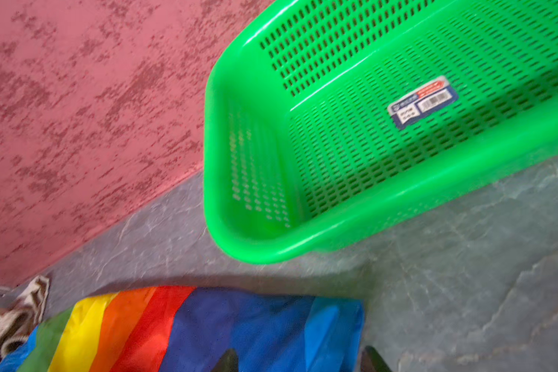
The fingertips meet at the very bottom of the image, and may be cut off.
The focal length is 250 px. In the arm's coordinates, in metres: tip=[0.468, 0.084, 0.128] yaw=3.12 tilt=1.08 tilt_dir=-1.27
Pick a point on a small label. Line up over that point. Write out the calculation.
Small label: at (433, 95)
Where the gripper would land: (375, 367)
Error right in the image: about 0.092 m
Error up in the image: about 0.209 m
Image right, in the arm's axes = (cos(yaw), sin(yaw)) = (cos(3.12), sin(3.12)) = (-1.000, 0.022)
Image up, in the arm's axes = (-sin(yaw), cos(yaw)) = (-0.022, -1.000)
Move = error right * image right + error up * image up = 0.092 * (-1.000, 0.022) + 0.209 * (-0.022, -1.000) = (-0.097, -0.207) m
Goal = tip + move = (0.468, 0.084) + (-0.097, -0.207) = (0.371, -0.123) m
Distance to move = sqrt((-0.097)^2 + (-0.207)^2) = 0.229 m
Lined up to begin with (within 0.02 m)? 0.229 >= 0.02, so no
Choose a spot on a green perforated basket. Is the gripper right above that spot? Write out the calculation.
Green perforated basket: at (318, 168)
Where the gripper would land: (375, 367)
Error right in the image: about -0.029 m
Error up in the image: about 0.174 m
Image right, in the arm's axes = (cos(yaw), sin(yaw)) = (cos(3.12), sin(3.12)) = (-1.000, 0.022)
Image up, in the arm's axes = (-sin(yaw), cos(yaw)) = (-0.022, -1.000)
Move = error right * image right + error up * image up = -0.029 * (-1.000, 0.022) + 0.174 * (-0.022, -1.000) = (0.025, -0.175) m
Goal = tip + move = (0.468, 0.084) + (0.025, -0.175) = (0.493, -0.091) m
Distance to move = sqrt(0.025^2 + (-0.175)^2) = 0.177 m
Lined up (within 0.02 m)? 0.177 >= 0.02, so no
